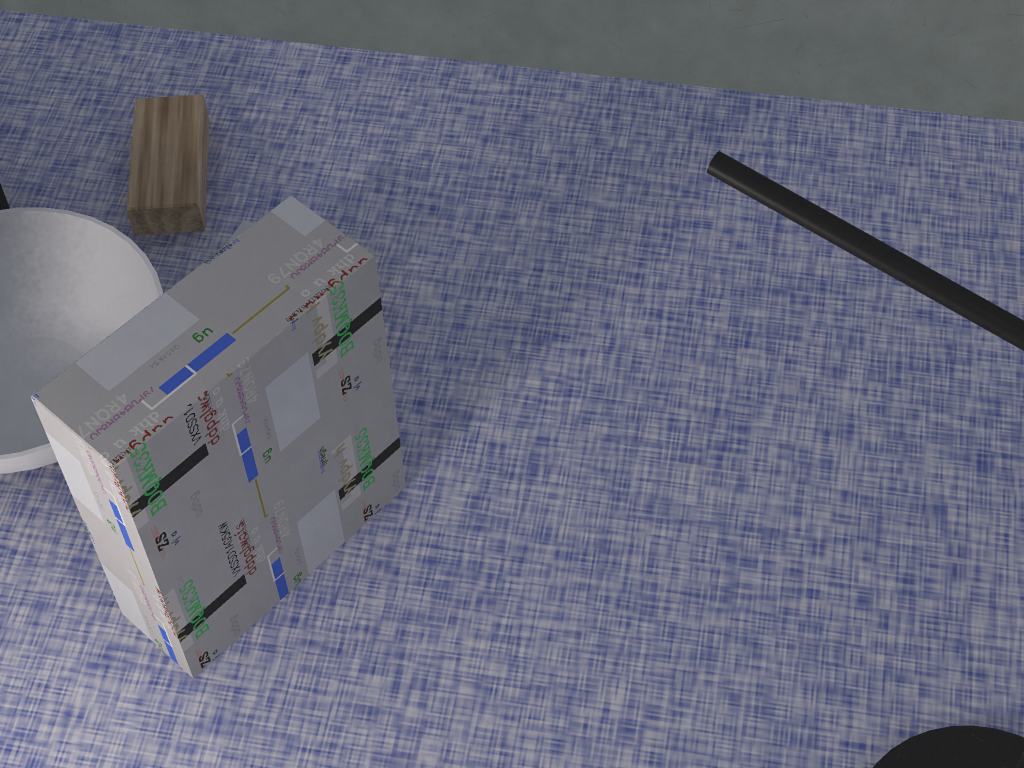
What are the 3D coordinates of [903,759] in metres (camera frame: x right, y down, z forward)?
(0.202, 0.194, 0.910)

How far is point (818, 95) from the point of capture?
60.58 inches

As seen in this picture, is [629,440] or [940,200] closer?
[629,440]

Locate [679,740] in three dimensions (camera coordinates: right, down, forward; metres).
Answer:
(0.089, 0.189, 0.935)

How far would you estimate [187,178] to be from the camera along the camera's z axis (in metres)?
1.141

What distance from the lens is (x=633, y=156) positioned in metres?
1.181

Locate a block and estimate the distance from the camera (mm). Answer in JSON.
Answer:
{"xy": [168, 165], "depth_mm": 1149}

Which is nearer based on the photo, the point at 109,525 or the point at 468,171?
the point at 109,525

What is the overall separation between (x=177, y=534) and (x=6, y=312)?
0.306m

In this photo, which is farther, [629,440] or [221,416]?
[629,440]

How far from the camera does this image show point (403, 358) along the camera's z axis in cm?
108.7

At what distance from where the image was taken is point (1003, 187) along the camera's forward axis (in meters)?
1.157

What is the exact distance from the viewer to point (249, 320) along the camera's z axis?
83.8cm

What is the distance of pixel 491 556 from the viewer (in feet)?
3.290

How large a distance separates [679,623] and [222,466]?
276 mm

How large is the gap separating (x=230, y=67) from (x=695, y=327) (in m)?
0.391

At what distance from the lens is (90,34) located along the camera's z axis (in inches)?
49.70

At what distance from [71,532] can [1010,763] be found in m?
0.534
